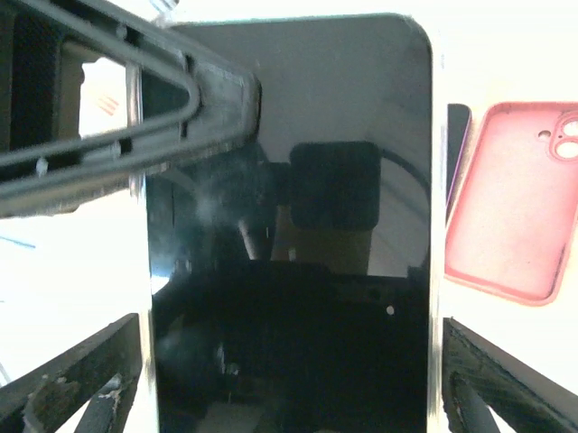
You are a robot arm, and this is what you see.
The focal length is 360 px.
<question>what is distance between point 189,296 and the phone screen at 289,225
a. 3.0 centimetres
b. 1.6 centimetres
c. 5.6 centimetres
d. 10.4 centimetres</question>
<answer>a.</answer>
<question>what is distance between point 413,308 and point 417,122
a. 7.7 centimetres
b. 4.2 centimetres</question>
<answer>b.</answer>
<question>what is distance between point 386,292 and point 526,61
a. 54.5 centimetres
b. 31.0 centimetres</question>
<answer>b.</answer>
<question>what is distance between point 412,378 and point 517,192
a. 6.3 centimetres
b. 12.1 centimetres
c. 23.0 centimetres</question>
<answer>c.</answer>
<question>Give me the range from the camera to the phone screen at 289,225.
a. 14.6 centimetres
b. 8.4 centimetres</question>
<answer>b.</answer>
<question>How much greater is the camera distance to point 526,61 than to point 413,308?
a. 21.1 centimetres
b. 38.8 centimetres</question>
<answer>a.</answer>
